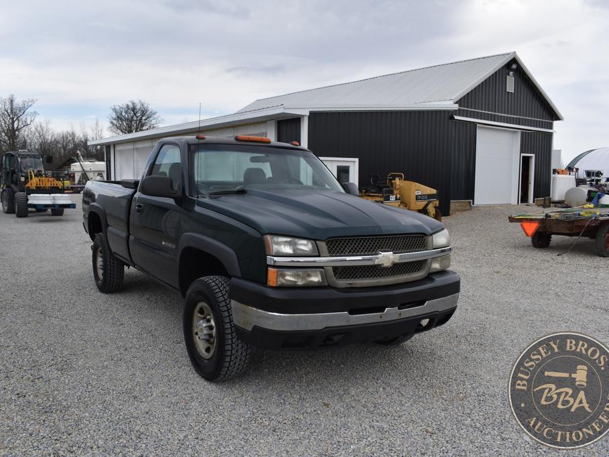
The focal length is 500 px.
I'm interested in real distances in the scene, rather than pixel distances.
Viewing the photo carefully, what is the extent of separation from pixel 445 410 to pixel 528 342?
74.1 inches

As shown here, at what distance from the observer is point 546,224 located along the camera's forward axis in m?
10.5

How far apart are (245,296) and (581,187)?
81.1 feet

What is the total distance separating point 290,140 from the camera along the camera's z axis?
16.8 m

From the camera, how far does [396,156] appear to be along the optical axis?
708 inches

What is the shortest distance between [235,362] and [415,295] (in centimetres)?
137

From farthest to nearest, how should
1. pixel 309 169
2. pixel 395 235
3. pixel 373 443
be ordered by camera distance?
pixel 309 169, pixel 395 235, pixel 373 443

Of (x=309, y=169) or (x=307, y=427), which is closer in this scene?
(x=307, y=427)

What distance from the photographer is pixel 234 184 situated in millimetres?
4522

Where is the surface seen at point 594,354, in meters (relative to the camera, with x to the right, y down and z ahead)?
(2.68, 1.17, 4.69)

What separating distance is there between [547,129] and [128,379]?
25.4 m

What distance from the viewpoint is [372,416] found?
11.0ft

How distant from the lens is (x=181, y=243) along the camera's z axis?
412 centimetres

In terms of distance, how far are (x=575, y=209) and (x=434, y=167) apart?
7500 millimetres

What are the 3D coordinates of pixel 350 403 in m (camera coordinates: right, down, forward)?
(0.32, 1.23, 3.53)

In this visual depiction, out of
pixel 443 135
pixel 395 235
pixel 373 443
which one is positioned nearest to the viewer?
pixel 373 443

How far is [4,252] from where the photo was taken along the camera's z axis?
1001cm

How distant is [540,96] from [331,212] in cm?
2399

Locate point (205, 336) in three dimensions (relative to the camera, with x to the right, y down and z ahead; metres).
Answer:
(-0.77, 0.84, 3.85)

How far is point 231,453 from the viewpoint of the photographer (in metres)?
2.87

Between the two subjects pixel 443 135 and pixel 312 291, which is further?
pixel 443 135

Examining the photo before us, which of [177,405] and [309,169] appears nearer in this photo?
[177,405]

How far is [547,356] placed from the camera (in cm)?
457
